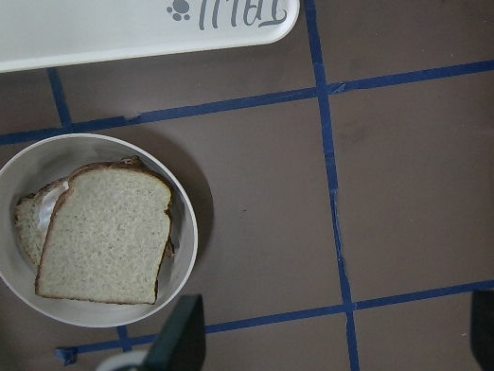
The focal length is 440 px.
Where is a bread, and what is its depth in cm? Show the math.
Location: (107, 238)
Edge pixels: (93, 300), (123, 160)
Size in the image = sqrt((123 - 93)**2 + (300 - 160)**2) = 143 px
Physical size ~ 14.2 cm
Depth = focal length * physical size / size in the image = 440 * 14.2 / 143 = 43.7 cm
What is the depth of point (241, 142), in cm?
43.2
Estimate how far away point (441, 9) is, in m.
0.41
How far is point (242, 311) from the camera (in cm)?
47.5
